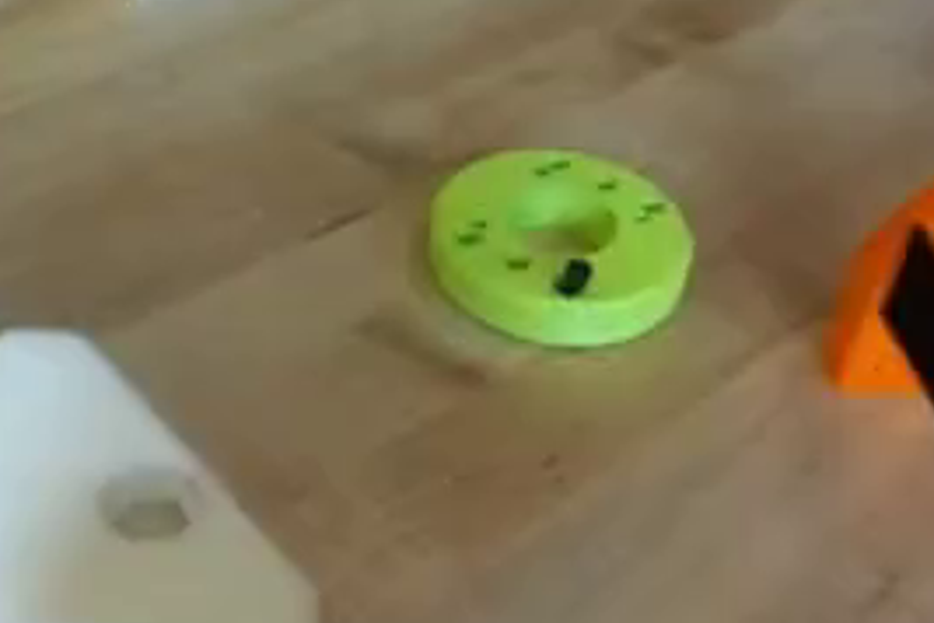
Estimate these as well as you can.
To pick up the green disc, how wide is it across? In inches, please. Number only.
3.5

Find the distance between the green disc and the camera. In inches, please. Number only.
18.3

